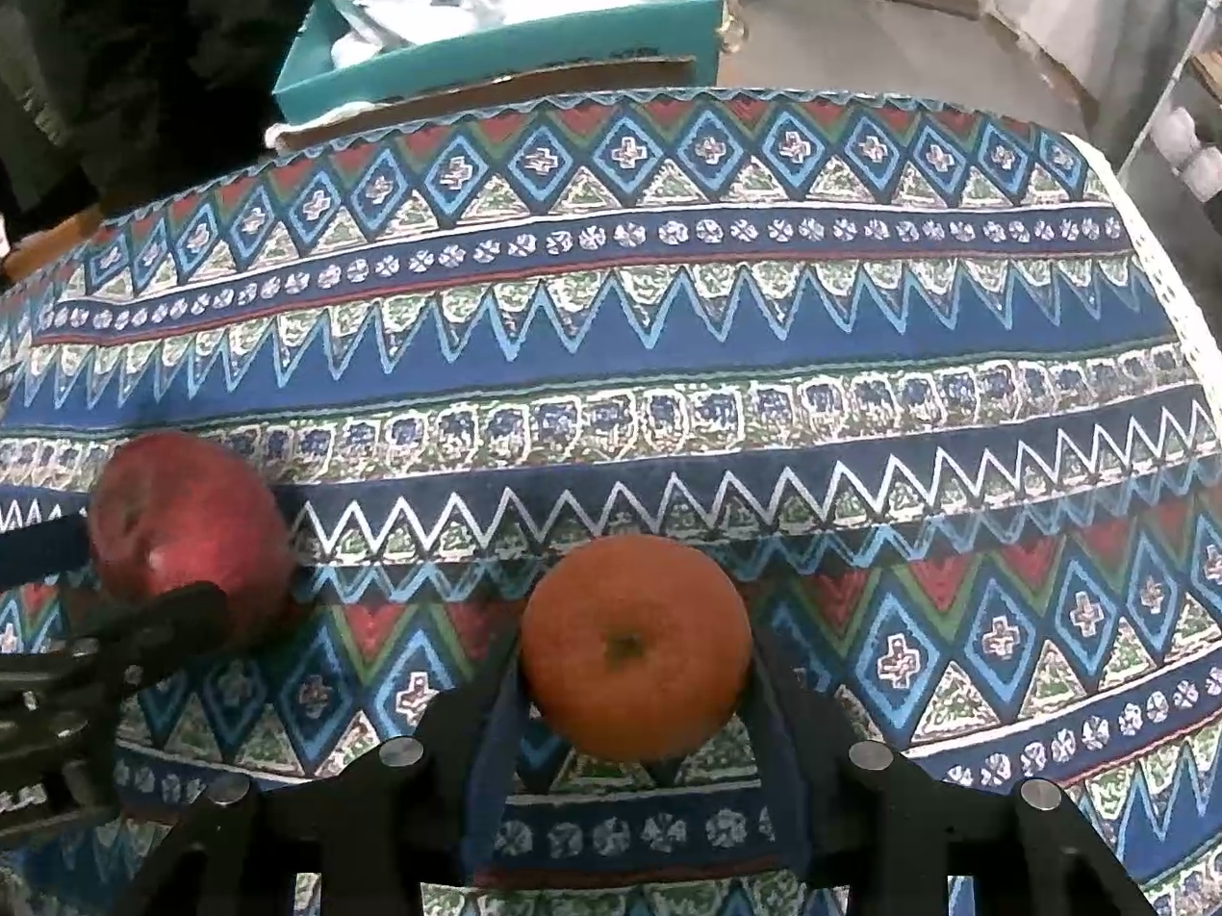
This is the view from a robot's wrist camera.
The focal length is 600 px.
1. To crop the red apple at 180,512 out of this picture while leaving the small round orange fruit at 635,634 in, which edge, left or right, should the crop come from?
Left
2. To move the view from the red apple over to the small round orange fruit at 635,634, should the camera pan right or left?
Right
